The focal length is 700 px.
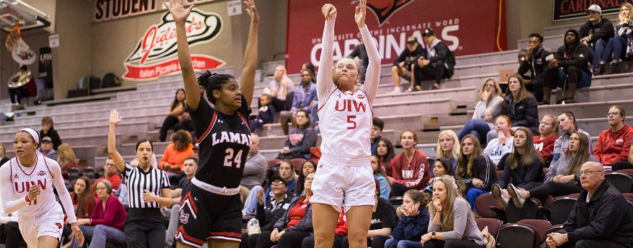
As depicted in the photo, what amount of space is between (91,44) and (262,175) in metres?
14.2

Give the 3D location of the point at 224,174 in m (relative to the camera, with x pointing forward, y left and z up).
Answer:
(4.62, 0.60, -0.33)

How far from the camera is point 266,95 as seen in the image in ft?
43.1

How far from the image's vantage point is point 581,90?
35.4ft

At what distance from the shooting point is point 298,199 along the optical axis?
8.91m

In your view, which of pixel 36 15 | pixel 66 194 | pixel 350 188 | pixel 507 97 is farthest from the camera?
pixel 36 15

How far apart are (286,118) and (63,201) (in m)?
6.02

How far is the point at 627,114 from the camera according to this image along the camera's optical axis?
10000 millimetres

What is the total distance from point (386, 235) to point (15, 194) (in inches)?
152

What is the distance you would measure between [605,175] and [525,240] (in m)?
1.43

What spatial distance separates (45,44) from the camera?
22750 mm

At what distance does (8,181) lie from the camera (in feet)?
21.2

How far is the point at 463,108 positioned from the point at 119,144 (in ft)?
26.8

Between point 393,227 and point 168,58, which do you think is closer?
point 393,227

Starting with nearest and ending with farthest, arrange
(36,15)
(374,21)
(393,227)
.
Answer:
1. (393,227)
2. (374,21)
3. (36,15)

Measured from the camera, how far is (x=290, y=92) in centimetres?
1373

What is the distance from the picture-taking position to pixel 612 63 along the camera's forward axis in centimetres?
1120

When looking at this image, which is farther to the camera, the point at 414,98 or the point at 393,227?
the point at 414,98

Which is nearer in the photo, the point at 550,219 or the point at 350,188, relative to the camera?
the point at 350,188

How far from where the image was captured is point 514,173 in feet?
27.0

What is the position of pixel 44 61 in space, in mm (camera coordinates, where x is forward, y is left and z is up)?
(22531, 8715, 2002)

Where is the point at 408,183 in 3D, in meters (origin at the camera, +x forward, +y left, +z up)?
(8.77, -1.15, -0.75)

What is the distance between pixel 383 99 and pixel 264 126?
7.50ft
